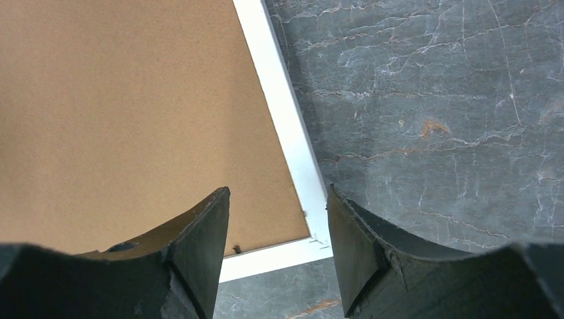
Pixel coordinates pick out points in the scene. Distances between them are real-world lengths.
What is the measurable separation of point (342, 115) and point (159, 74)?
0.143 metres

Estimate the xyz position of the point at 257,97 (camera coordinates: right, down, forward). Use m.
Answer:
(-0.017, -0.047, 0.212)

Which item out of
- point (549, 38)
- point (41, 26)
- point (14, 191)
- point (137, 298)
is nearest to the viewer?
point (137, 298)

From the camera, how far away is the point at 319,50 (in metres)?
0.210

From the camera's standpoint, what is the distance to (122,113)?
227mm

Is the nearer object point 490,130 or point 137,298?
point 137,298

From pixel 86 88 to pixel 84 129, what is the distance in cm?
3.4

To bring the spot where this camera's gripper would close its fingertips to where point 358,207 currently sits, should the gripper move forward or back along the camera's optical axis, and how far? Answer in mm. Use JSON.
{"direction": "back", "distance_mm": 39}

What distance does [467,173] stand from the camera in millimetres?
205

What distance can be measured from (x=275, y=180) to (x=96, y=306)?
17.3 centimetres

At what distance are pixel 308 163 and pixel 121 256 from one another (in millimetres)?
161

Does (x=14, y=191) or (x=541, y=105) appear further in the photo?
(x=14, y=191)

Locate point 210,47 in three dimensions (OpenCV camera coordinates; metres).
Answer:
(-0.052, -0.084, 0.212)

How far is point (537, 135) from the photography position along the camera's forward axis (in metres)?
0.194

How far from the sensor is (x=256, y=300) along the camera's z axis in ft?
0.813

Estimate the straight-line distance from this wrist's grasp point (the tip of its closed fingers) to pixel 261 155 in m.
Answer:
0.072

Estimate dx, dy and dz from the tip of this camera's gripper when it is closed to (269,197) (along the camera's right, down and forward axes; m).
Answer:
(-0.007, 0.012, 0.071)

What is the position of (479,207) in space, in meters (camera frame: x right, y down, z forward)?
(0.144, 0.034, 0.207)

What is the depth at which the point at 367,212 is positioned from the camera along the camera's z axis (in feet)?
0.349

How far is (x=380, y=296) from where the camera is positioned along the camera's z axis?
2.79 inches

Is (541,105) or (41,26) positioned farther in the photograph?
(41,26)

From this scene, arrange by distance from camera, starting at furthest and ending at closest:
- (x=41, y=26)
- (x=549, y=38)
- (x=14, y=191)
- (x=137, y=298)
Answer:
(x=14, y=191) > (x=41, y=26) > (x=549, y=38) > (x=137, y=298)

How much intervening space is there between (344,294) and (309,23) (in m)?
0.181

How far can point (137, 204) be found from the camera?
0.773ft

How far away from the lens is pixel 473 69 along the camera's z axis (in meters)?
0.195

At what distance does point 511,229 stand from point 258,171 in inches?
7.42

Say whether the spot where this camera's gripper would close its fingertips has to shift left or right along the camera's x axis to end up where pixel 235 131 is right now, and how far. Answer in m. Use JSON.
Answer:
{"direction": "left", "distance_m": 0.033}
